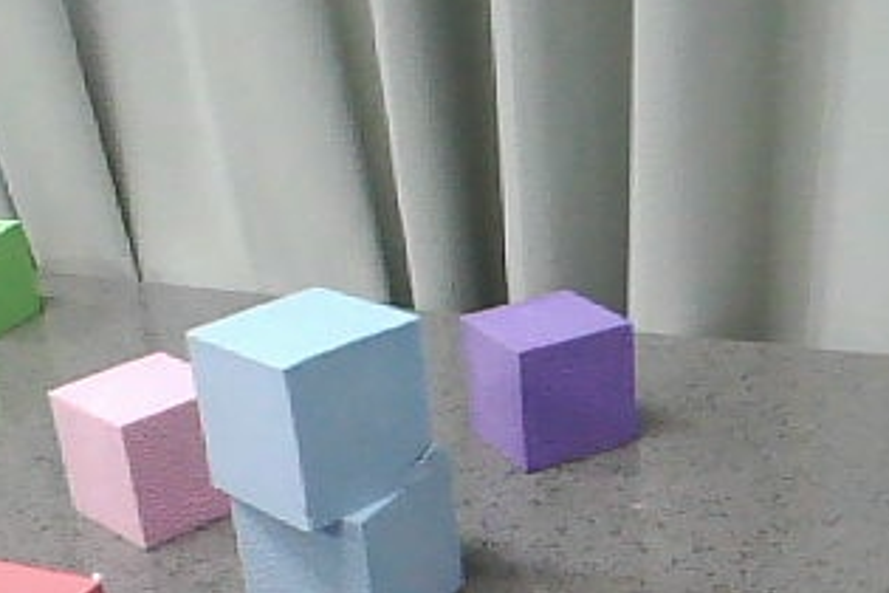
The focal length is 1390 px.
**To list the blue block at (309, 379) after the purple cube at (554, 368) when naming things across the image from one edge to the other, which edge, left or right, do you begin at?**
right

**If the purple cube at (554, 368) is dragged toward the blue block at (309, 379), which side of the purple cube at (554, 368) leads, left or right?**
left

